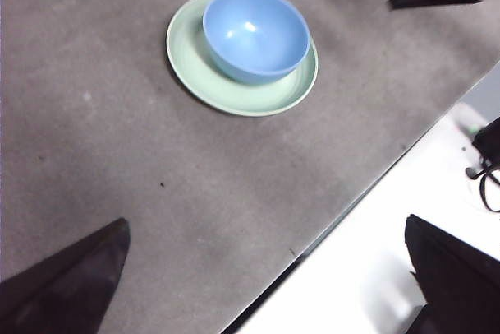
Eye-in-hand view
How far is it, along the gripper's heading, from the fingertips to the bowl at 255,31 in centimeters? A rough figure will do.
43
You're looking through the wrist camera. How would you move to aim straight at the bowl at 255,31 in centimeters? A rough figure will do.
left 2 and up 3
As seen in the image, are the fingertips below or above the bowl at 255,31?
below
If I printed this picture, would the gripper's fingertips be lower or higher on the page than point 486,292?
higher
